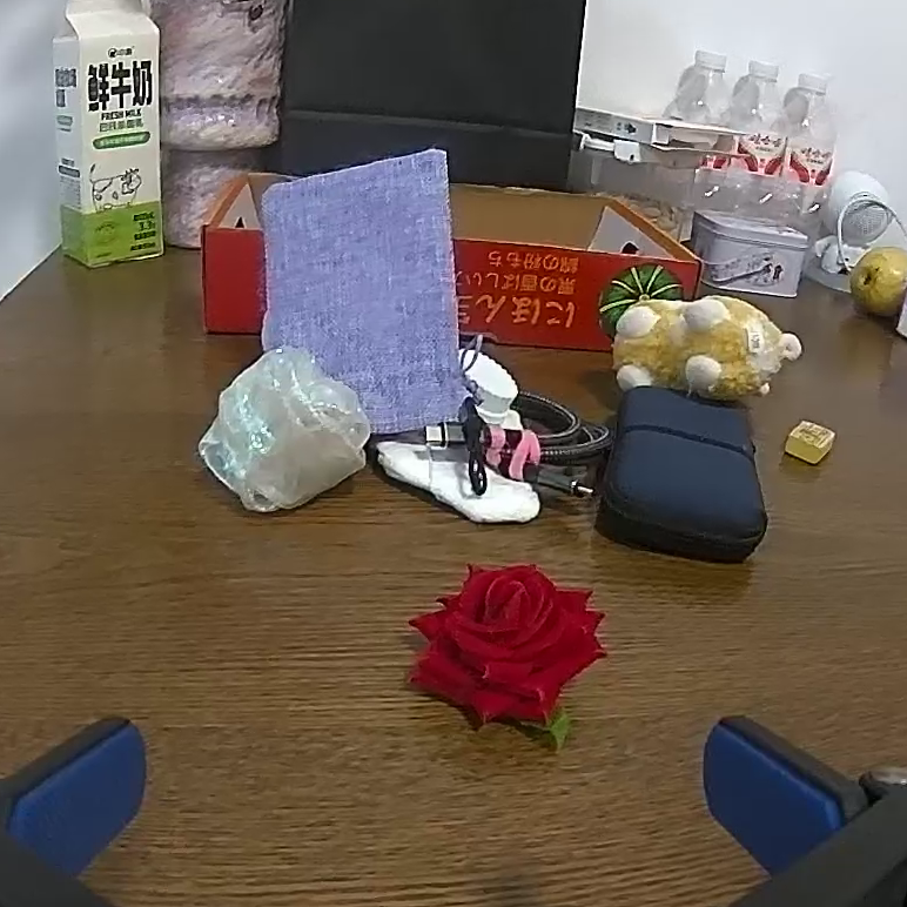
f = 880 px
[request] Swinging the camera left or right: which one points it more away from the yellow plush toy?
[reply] left
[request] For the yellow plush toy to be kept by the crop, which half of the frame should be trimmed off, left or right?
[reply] left
